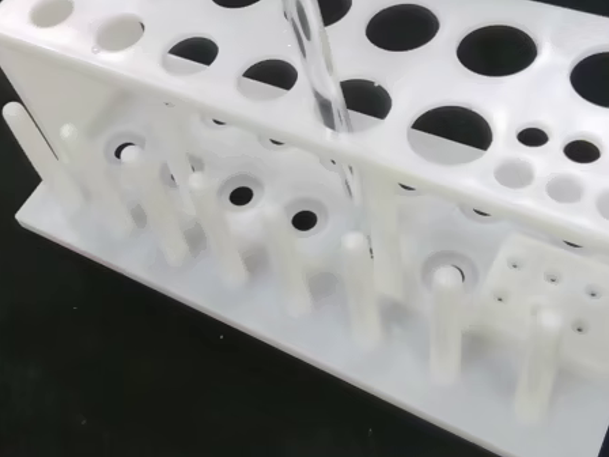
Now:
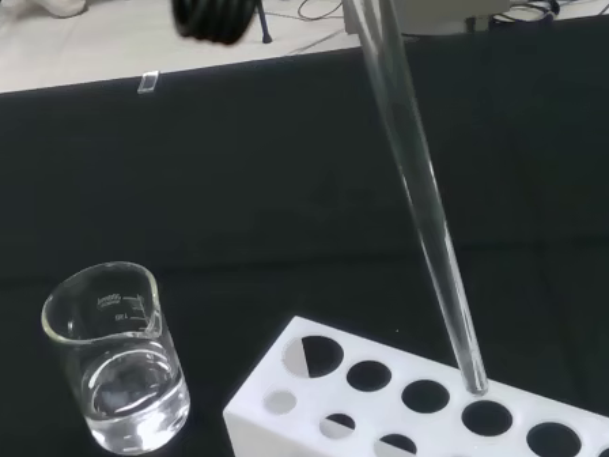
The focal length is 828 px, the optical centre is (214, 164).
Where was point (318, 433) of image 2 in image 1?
[96, 44]
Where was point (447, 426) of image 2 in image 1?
[263, 21]
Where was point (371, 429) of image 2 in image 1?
[165, 33]
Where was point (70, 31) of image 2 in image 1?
out of view
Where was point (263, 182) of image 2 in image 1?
out of view
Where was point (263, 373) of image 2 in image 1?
out of view
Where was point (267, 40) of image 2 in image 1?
out of view
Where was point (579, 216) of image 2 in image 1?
out of view
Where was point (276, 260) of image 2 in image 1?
out of view
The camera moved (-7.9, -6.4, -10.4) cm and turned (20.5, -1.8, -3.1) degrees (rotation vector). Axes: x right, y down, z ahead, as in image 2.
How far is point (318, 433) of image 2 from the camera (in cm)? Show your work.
Same point in image 1: (96, 44)
Lens distortion: small
Corrected for the turn = (96, 44) rotated by (-20.5, 1.8, 3.1) degrees = (120, 338)
Parallax in x = 120 - 318 = -198 px
Pixels from centre = 120 - 214 = -94 px
Depth = (focal length * move right - pixels from centre * move ahead) / parallax = (828 * (-7.9) - (-94) * (-10.4)) / (-198) = (-6541.2 - 977.6) / (-198) = -7518.8 / (-198) = 38.0 cm
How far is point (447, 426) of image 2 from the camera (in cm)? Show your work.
Same point in image 1: (263, 21)
Lens distortion: small
Corrected for the turn = (263, 21) rotated by (-20.5, 1.8, 3.1) degrees = (289, 324)
Parallax in x = 289 - 447 = -158 px
Pixels from centre = 289 - 214 = 75 px
Depth = (focal length * move right - pixels from centre * move ahead) / parallax = (828 * (-7.9) - 75 * (-10.4)) / (-158) = (-6541.2 - (-780)) / (-158) = -5761.2 / (-158) = 36.5 cm
